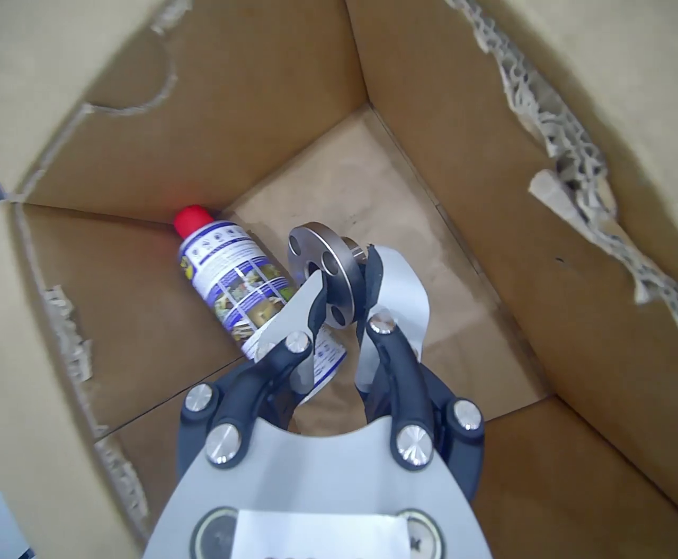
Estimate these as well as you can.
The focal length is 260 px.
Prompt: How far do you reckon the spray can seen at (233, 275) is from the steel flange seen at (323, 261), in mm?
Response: 97 mm.

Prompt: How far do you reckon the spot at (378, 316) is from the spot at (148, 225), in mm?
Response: 228 mm.

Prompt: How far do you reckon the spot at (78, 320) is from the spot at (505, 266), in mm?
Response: 251 mm.

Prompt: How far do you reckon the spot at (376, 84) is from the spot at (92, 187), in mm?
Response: 202 mm.

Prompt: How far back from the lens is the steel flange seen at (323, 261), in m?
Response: 0.130 m.

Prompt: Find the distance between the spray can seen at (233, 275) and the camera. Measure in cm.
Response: 19.5 cm.

